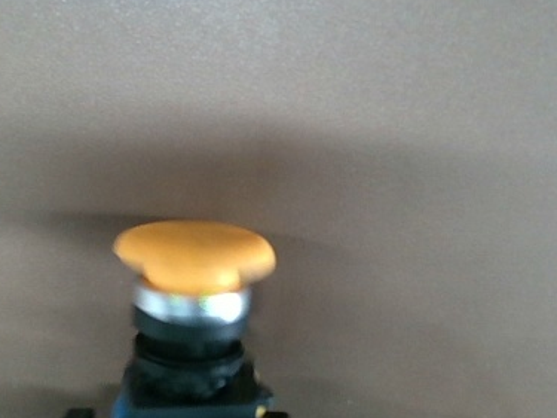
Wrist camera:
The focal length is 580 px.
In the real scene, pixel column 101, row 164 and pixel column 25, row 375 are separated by 6.9 cm, point to point.
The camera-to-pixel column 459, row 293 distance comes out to 17.2 cm.
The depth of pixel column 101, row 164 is 15.2 cm.
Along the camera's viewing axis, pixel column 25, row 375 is 16.3 cm out.
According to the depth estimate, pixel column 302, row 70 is 15.2 cm from the camera.
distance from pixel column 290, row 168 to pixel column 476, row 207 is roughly 5.3 cm
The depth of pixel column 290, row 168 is 15.8 cm.
